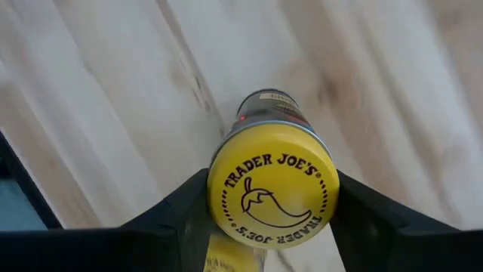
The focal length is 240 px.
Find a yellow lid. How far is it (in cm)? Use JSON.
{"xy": [274, 178], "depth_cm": 8.4}
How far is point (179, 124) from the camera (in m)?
0.226
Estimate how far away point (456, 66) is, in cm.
17.6
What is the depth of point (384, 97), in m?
0.189
